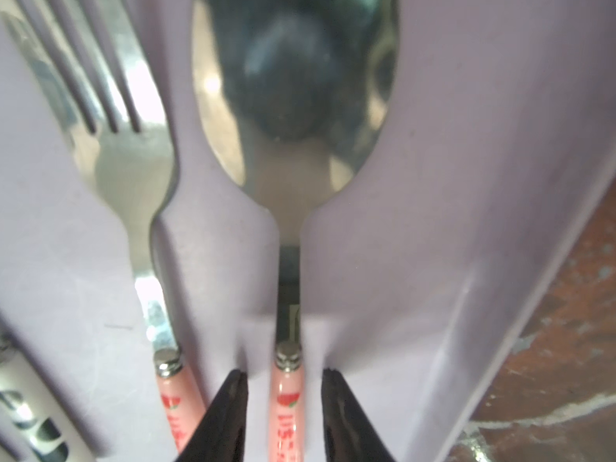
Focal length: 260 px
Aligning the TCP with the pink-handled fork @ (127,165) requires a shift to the left.
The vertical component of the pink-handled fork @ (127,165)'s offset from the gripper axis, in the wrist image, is 7 centimetres up.
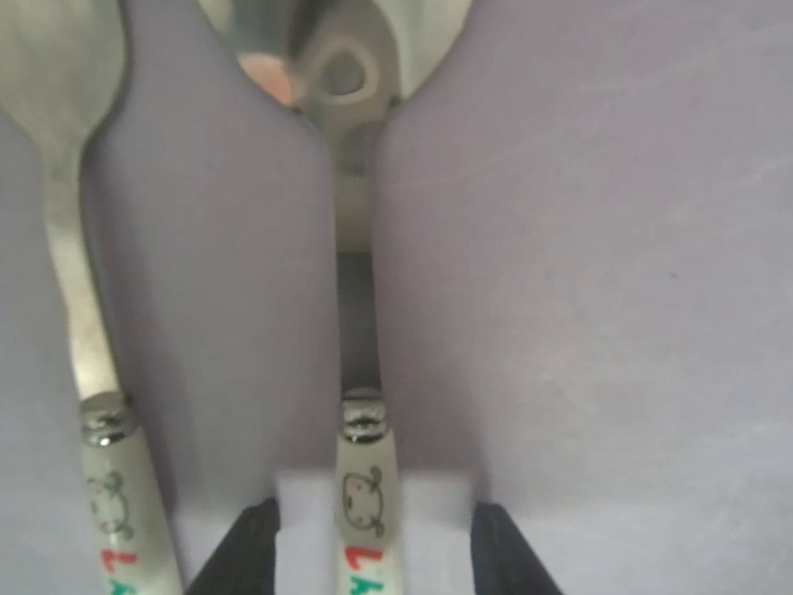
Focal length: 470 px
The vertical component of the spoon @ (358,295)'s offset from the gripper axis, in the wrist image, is 5 centimetres up.
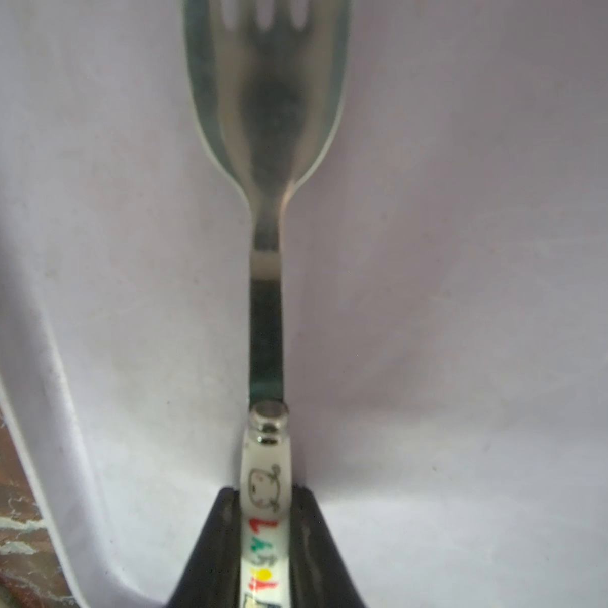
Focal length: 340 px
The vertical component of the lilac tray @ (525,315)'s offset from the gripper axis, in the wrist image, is 6 centimetres up.
